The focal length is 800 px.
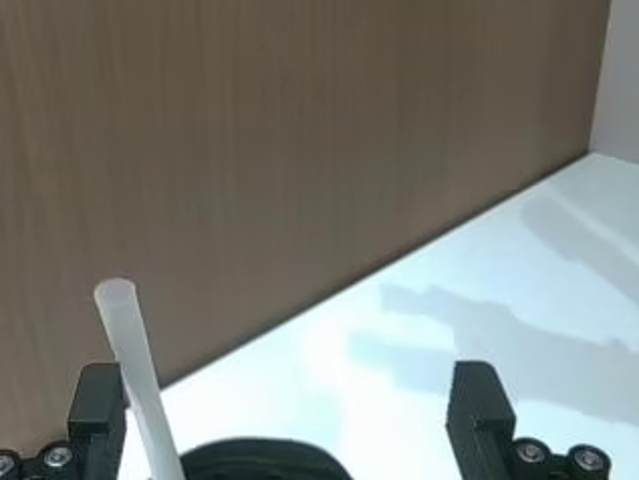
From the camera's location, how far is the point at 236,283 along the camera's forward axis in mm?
482

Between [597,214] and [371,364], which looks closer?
[371,364]

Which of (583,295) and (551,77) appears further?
(551,77)

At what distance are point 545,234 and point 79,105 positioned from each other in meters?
0.409

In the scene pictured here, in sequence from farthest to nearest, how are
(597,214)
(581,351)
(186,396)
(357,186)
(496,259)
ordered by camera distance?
(597,214)
(496,259)
(357,186)
(581,351)
(186,396)

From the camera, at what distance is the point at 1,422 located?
15.26 inches

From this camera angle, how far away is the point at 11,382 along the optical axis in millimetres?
383

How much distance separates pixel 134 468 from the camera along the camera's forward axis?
380mm

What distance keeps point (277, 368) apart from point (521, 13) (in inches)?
13.36

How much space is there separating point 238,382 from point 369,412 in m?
0.075

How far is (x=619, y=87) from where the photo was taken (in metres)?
0.743

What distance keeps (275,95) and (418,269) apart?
0.192 metres

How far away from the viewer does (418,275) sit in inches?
22.47

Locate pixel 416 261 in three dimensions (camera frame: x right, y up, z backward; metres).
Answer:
(0.070, -0.015, -0.590)

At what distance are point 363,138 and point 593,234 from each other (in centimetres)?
23.1

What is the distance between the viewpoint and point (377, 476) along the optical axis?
38.8cm

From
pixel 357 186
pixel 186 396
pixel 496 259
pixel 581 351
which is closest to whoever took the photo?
pixel 186 396

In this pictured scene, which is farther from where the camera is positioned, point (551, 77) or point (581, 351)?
point (551, 77)

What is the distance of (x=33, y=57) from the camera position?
331 millimetres

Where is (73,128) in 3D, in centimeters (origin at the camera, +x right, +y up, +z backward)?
(-11.4, 5.2, -35.8)

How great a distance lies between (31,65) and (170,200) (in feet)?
0.368

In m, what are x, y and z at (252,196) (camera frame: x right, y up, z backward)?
(-0.040, 0.026, -0.466)

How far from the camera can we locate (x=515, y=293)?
559 millimetres
